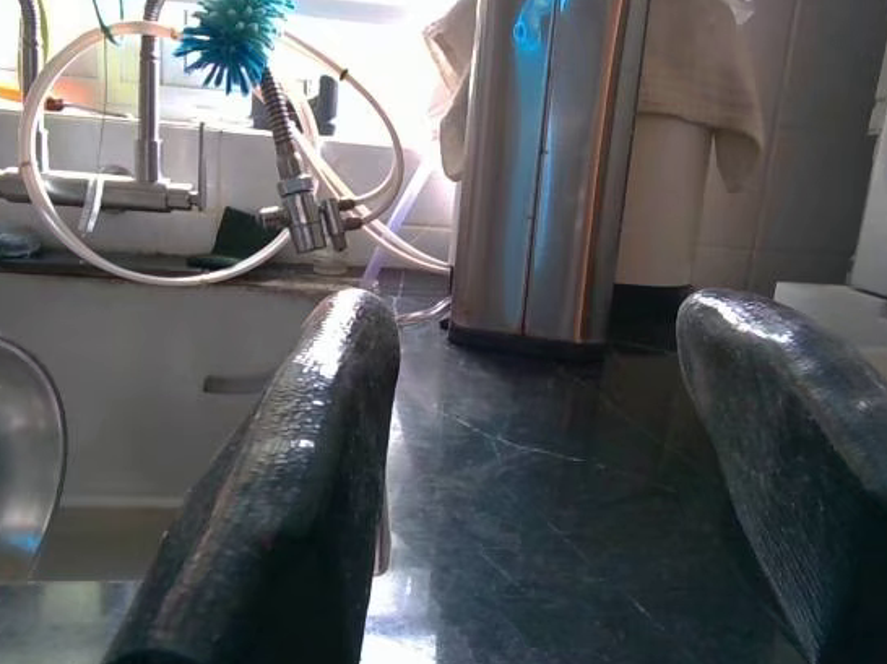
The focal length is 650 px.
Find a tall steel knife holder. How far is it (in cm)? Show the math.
Location: (558, 52)
Endpoints: (468, 157), (625, 172)
Span in the image = √((625 − 468)² + (172 − 157)²) = 158 px
Actual span ≈ 10.4 cm
Distance = focal length × actual span / span in the image = 650 × 10.4 / 158 = 42.8 cm
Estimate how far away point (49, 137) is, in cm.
60.3
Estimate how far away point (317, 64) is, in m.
0.511
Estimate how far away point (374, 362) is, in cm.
8.3
